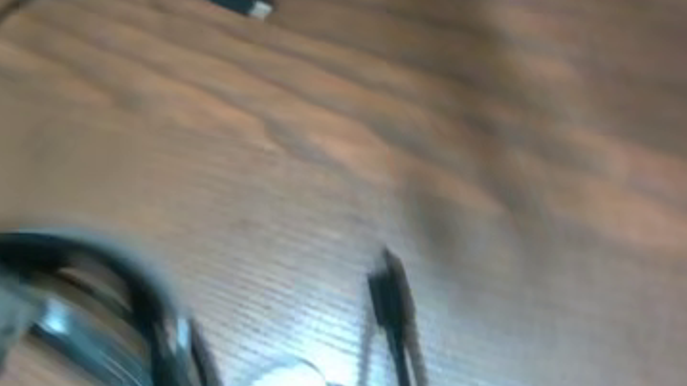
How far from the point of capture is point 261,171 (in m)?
0.256

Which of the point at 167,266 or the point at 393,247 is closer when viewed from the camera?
the point at 393,247

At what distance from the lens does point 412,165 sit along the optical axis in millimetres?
237

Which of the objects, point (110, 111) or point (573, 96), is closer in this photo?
point (573, 96)

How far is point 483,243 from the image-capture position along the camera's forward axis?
8.99 inches

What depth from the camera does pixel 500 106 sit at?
0.228 meters

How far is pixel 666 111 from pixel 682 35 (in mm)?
24

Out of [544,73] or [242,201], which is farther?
[242,201]

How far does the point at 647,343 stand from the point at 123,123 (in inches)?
8.85

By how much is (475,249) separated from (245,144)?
10.1 cm

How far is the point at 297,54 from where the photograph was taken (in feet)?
0.828

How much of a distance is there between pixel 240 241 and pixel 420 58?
10.2 centimetres

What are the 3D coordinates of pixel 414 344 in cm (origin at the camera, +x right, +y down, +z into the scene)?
(2.6, 5.7, 23.4)

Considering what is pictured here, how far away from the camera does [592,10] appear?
22.0cm

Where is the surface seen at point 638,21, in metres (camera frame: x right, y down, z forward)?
(0.093, -0.054, 0.216)

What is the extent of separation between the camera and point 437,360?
23.2cm

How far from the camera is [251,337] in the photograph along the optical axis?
256mm

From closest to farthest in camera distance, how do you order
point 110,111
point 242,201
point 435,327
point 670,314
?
1. point 670,314
2. point 435,327
3. point 242,201
4. point 110,111

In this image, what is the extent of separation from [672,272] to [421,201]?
0.270 ft

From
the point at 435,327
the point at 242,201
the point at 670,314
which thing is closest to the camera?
the point at 670,314

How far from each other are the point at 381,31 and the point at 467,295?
0.103m

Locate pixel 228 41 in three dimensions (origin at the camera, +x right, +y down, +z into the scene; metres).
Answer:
(-0.049, -0.064, 0.262)

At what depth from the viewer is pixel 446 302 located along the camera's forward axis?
23.2 cm
